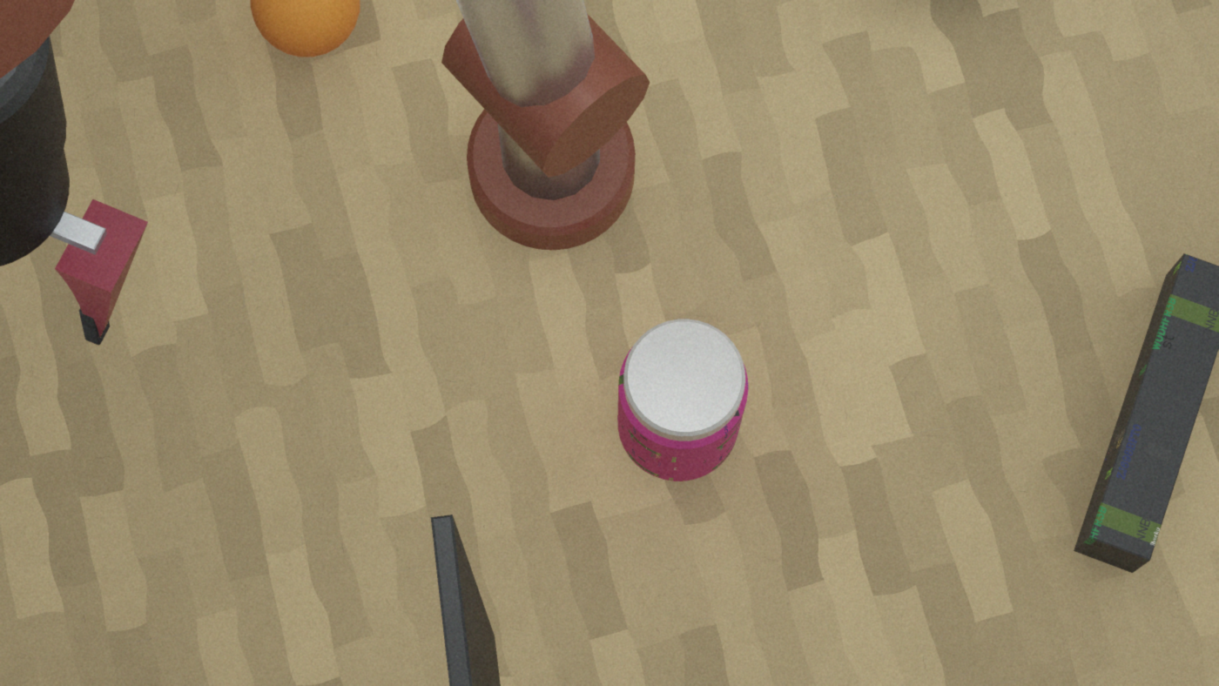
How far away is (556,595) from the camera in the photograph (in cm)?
124.8

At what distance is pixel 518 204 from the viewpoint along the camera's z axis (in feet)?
4.181

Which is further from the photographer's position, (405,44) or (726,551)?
(405,44)

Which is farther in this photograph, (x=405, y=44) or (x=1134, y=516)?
(x=405, y=44)

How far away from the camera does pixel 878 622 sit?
1.244 m

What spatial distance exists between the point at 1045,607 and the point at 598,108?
1.284ft

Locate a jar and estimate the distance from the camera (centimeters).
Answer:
(681, 400), 116.5 centimeters

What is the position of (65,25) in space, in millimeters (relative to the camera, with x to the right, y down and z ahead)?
(-336, -196, 1342)

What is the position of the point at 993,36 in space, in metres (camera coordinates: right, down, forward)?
(0.237, -0.189, 1.342)

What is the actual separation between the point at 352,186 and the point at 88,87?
176mm

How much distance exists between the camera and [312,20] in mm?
1286

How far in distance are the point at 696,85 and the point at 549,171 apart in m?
0.204

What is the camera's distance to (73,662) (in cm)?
123.6

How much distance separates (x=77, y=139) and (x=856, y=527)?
524 mm

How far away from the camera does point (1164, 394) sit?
4.054 ft

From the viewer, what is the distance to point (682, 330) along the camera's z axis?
1.175 meters

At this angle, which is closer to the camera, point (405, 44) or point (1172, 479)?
point (1172, 479)

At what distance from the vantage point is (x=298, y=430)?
127.3 centimetres
